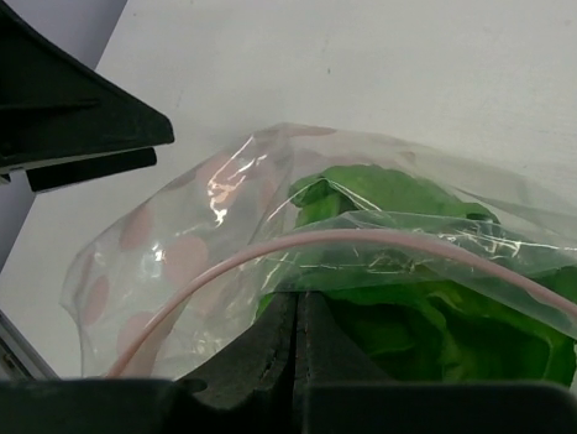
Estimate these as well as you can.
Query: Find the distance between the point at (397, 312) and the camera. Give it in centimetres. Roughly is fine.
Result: 14 cm.
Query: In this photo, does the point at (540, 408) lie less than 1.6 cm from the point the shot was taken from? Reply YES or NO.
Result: NO.
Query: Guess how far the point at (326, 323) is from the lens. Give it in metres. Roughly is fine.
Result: 0.11 m.
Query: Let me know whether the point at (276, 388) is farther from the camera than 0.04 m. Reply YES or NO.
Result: YES.
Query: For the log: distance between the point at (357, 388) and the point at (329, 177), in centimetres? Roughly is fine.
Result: 15 cm.
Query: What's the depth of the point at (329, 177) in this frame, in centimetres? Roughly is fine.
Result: 18 cm.
